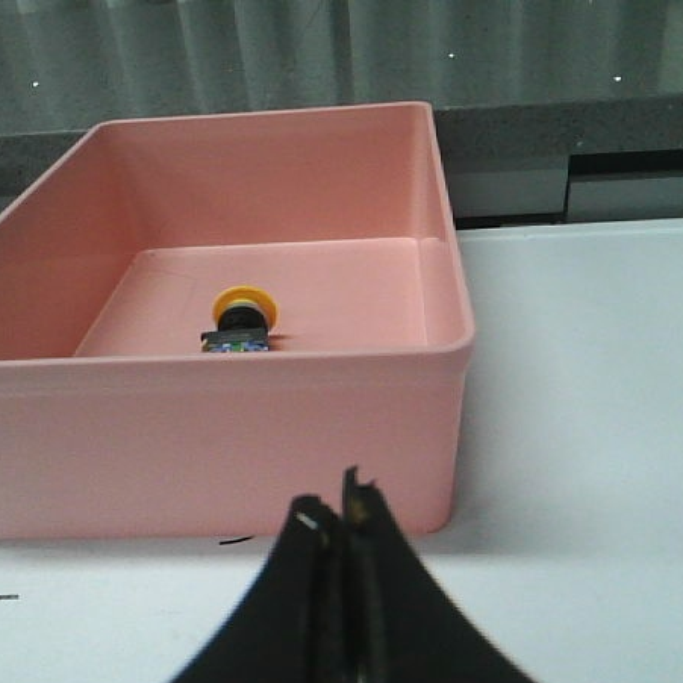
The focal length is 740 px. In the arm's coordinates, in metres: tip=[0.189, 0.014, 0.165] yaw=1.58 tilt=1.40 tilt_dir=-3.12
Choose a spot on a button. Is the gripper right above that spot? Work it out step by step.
Button: at (241, 318)
Where the gripper would land: below the picture
Gap right in the picture ≈ -0.064 m
Gap up in the picture ≈ 0.288 m
Picture right, in the arm's axes = (cos(yaw), sin(yaw)) = (cos(1.58), sin(1.58)) = (-0.009, 1.000)
Picture up, in the arm's axes = (-sin(yaw), cos(yaw)) = (-1.000, -0.009)
Move = gap right × picture right + gap up × picture up = -0.064 × (-0.009, 1.000) + 0.288 × (-1.000, -0.009) = (-0.287, -0.067) m
Goal = tip + move = (0.189, 0.014) + (-0.287, -0.067) = (-0.098, -0.053) m
Length of the move = √((-0.287)² + (-0.067)²) = 0.295 m
Lined up (within 0.02 m)? 0.295 ≥ 0.02, so no
